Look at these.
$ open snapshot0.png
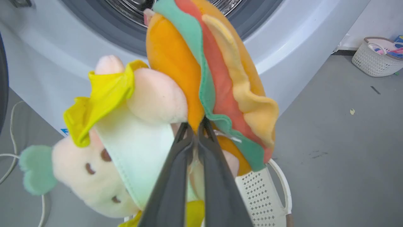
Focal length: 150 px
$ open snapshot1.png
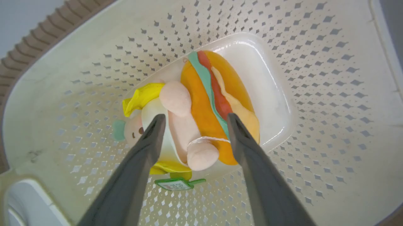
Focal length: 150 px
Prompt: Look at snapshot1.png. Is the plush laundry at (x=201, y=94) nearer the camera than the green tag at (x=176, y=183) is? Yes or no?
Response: Yes

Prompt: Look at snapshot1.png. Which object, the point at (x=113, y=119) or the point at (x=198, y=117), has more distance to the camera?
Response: I'd go with the point at (x=113, y=119).

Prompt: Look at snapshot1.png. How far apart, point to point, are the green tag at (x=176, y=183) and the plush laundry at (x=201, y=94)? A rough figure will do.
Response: About 116 mm, straight-line.

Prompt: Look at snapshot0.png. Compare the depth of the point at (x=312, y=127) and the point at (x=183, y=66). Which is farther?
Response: Farther: the point at (x=312, y=127)

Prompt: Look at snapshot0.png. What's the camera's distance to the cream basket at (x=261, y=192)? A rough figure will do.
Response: Looks like 372 mm.

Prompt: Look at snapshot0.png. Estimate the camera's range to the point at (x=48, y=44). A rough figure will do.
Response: It's 224 mm away.

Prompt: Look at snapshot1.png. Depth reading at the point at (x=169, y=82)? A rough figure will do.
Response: The point at (x=169, y=82) sits about 165 mm away.

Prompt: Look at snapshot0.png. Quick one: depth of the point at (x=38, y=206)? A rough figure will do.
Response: Around 386 mm.

